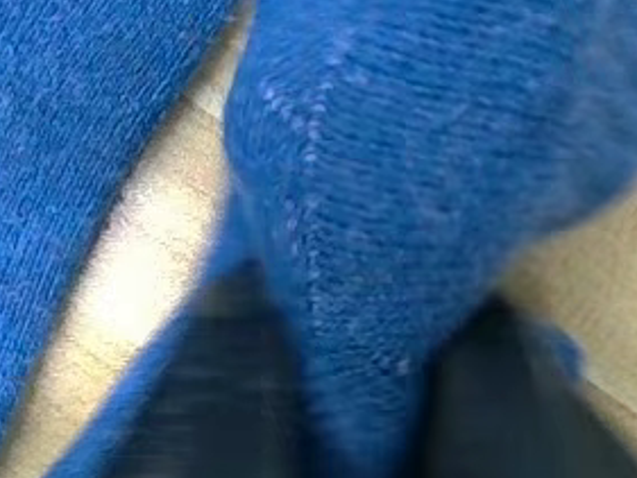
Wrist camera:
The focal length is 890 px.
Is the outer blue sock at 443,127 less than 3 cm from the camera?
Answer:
No.
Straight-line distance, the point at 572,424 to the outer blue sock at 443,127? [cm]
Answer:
2.5 cm.
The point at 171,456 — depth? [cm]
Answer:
6.6 cm.
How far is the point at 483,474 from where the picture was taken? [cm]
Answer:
6.6 cm.
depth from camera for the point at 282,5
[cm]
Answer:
7.8 cm.
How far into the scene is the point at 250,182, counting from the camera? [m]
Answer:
0.077 m.
